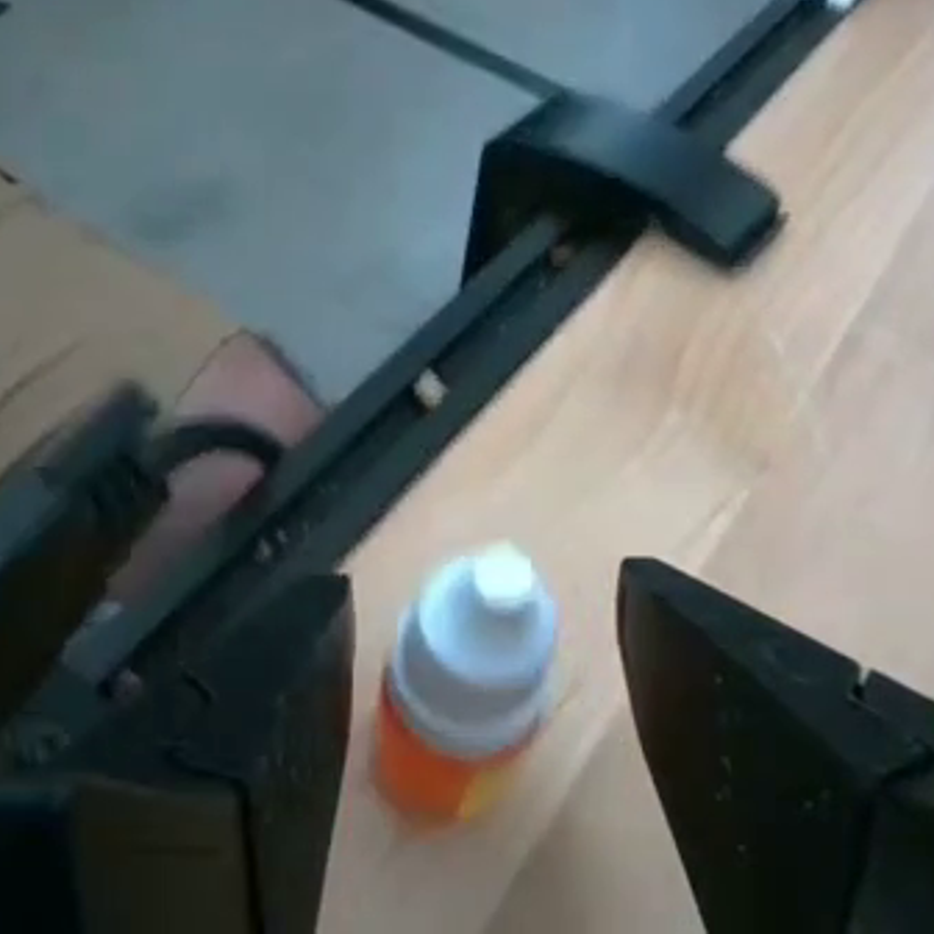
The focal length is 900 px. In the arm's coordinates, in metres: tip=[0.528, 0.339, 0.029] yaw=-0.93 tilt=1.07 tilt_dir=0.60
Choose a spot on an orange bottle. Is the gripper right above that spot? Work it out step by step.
Orange bottle: pixel (462, 685)
Where the gripper would land: (464, 678)
Offset right in the image ~ -0.006 m
Offset up in the image ~ -0.018 m
Image right, in the arm's axes = (cos(yaw), sin(yaw)) = (cos(-0.93), sin(-0.93)) = (0.598, -0.802)
Image up, in the arm's axes = (-sin(yaw), cos(yaw)) = (0.802, 0.598)
Move = offset right * image right + offset up * image up = -0.006 * (0.598, -0.802) + (-0.018) * (0.802, 0.598) = (-0.018, -0.006) m
Target = tip + move = (0.528, 0.339) + (-0.018, -0.006) = (0.510, 0.333) m
Length of the move = sqrt((-0.018)**2 + (-0.006)**2) = 0.019 m
Lined up (within 0.02 m)? 0.019 < 0.02, so yes
